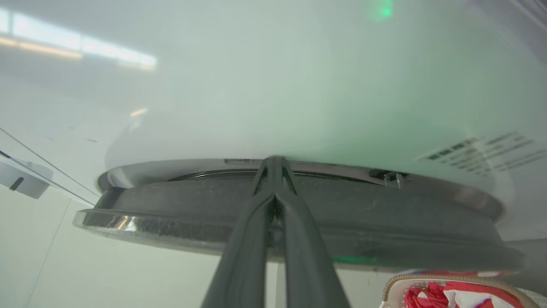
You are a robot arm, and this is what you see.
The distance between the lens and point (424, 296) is 17.5 in.
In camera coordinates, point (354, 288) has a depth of 29.9 in.
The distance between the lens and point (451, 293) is 15.8 in.
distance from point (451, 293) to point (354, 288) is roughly 16.6 in
